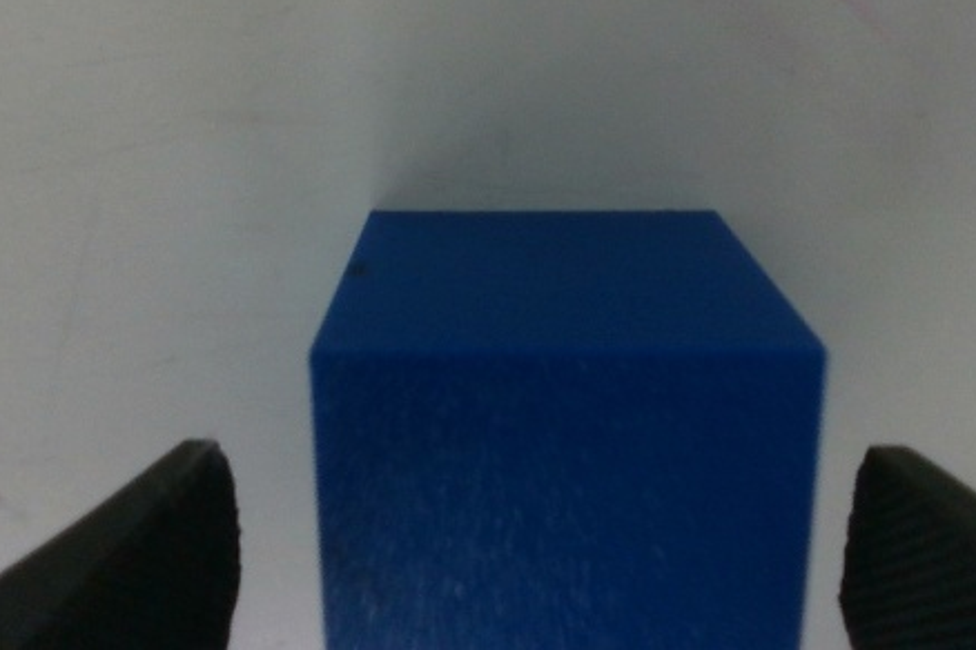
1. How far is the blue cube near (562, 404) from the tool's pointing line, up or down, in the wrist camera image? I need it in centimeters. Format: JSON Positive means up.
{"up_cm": 2.3}
